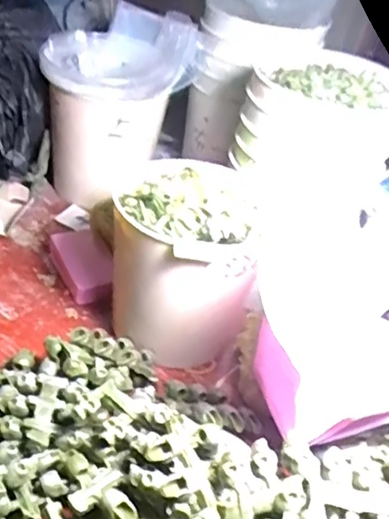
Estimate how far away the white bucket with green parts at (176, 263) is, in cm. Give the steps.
Endpoints: (184, 159), (184, 369)
Physical span ≈ 15.7 cm
Span in the image = 369 - 159 = 210 px
Focal length ≈ 590 px
Depth = focal length × physical span / span in the image = 590 × 15.7 / 210 = 44.1 cm
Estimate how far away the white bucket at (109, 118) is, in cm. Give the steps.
Endpoints: (119, 1), (118, 184)
Physical span ≈ 18.3 cm
Span in the image = √((119 - 118)² + (184 - 1)²) = 183 px
Depth = focal length × physical span / span in the image = 590 × 18.3 / 183 = 59.0 cm
